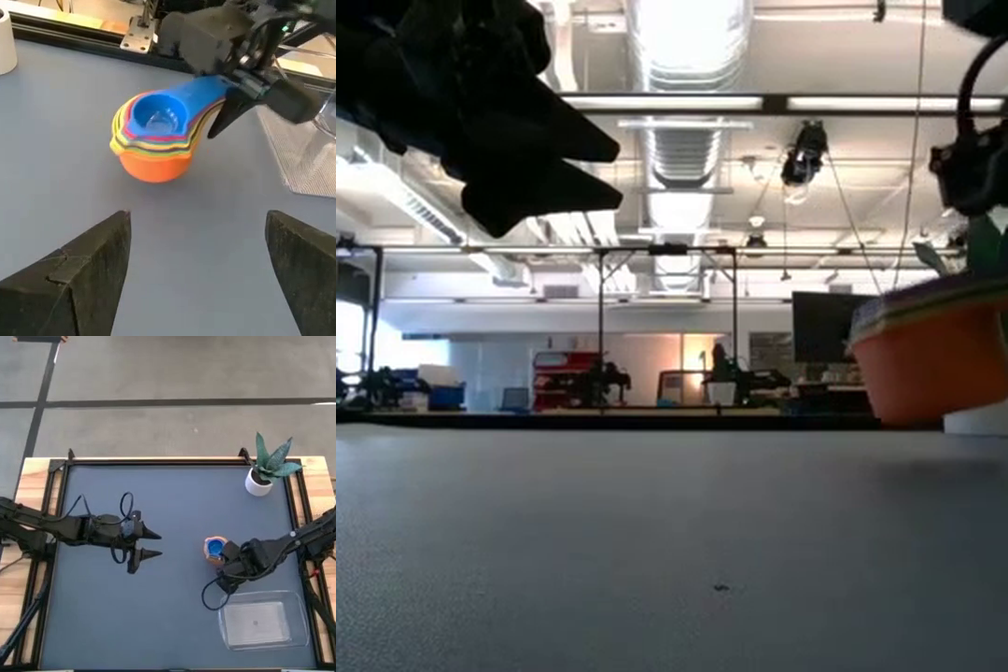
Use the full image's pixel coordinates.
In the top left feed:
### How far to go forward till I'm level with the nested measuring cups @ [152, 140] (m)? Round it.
0.16 meters

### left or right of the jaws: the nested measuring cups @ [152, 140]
left

